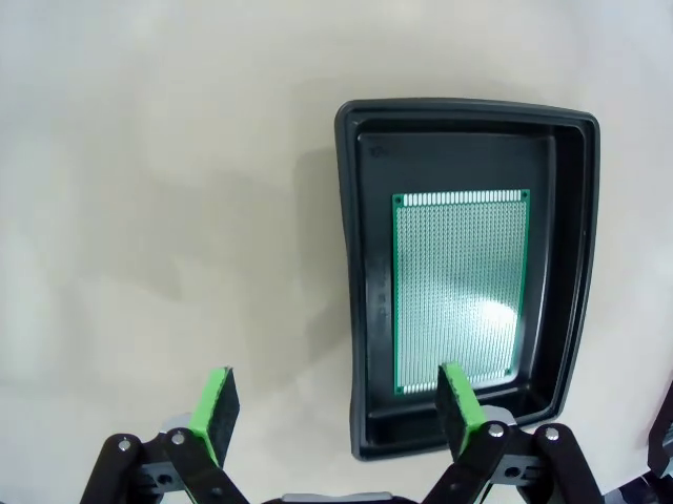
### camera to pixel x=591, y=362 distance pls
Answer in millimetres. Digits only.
233

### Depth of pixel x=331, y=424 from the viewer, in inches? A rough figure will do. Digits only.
9

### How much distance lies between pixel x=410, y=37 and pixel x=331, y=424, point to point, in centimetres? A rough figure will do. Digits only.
23

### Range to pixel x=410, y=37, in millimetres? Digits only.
166

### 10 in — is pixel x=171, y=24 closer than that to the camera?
yes

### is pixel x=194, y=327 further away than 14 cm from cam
yes

